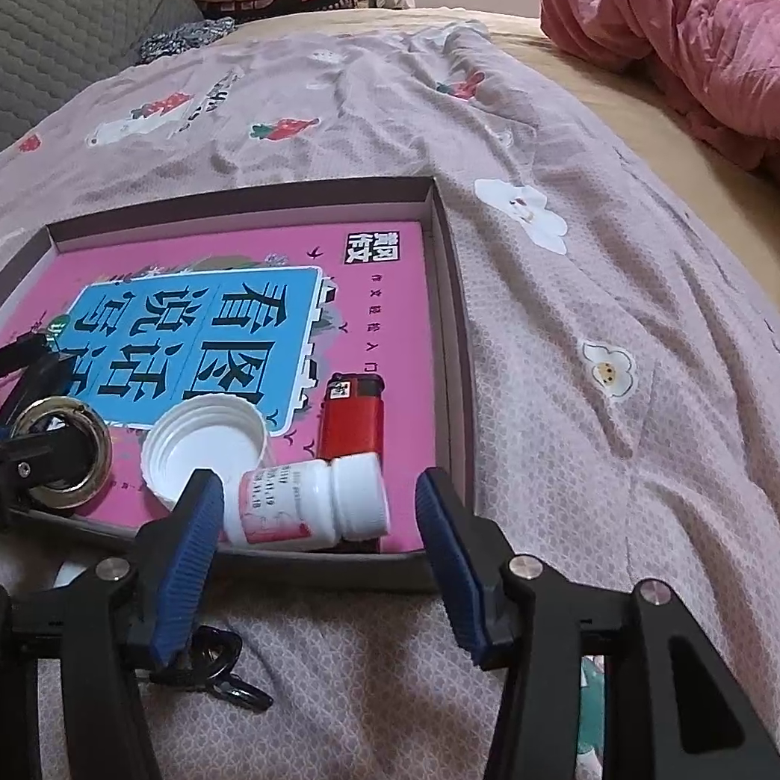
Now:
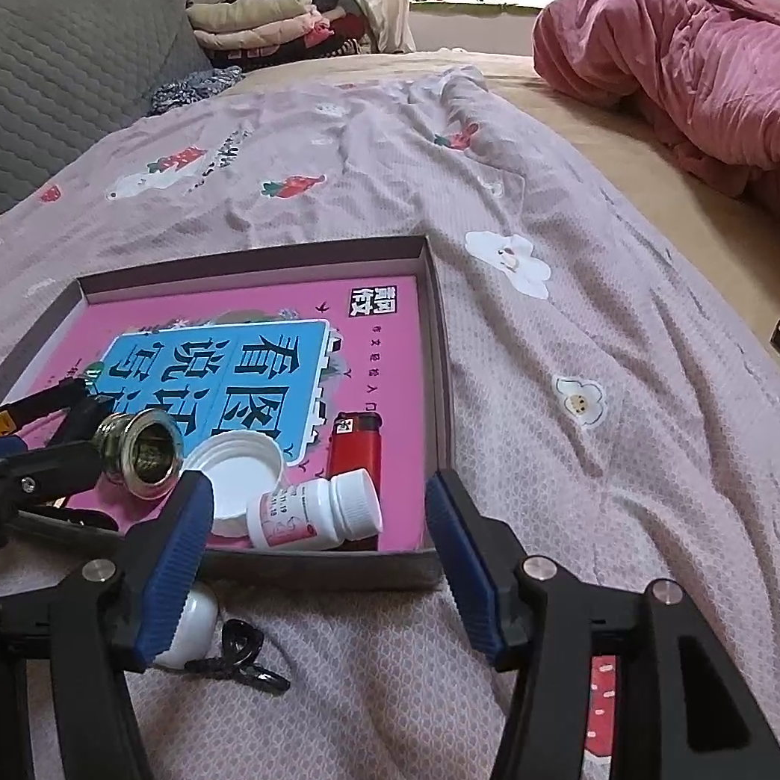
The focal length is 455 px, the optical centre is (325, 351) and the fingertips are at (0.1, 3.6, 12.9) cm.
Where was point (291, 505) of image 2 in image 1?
[280, 496]
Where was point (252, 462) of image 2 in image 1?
[229, 431]
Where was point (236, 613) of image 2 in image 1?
[209, 615]
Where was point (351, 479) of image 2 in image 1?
[356, 468]
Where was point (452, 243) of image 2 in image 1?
[460, 189]
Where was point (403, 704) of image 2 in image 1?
[407, 727]
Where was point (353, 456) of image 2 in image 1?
[351, 427]
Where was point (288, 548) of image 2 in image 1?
[274, 547]
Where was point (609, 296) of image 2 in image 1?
[633, 255]
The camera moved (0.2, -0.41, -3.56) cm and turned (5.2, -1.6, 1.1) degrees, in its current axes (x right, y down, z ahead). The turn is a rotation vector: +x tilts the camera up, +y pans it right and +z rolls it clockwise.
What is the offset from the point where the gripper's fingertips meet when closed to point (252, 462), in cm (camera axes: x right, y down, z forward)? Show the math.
Match in image 1: (229, 431)
Lens distortion: too large to triangulate
Depth by eye ≈ 20.7 cm
Right of the camera ≈ -3.5 cm
Down from the camera ≈ 5.2 cm
Offset = (right, down, depth) − fingertips = (-3.5, 5.2, 20.7) − (0.1, 3.6, 12.9) = (-3.6, 1.6, 7.8) cm
If I closed now, would that point be between the fingertips? no
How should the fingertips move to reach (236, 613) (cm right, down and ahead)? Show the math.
Match in image 1: (209, 615)
Lens distortion: large, but it has little effect on this depth
Corrected for the turn = (209, 615) rotated by (-5.2, 1.6, -1.1) degrees = (222, 674)
Parallax in y = 674 − 613 = 61 px
Pixels from centre = 674 − 351 = 323 px
Depth = (focal length × move down − pixels from centre × move ahead) ÷ parallax = (455 × (-0.41) − 323 × (-3.56)) ÷ 61 = (-186.55 − (-1149.88)) ÷ 61 = 963.33 ÷ 61 = 15.8 cm
Right of the camera ≈ -3.6 cm
Down from the camera ≈ 10.5 cm
Offset = (right, down, depth) − fingertips = (-3.6, 10.5, 15.8) − (0.1, 3.6, 12.9) = (-3.7, 6.9, 2.9) cm
If I closed now, would that point be between the fingertips? no
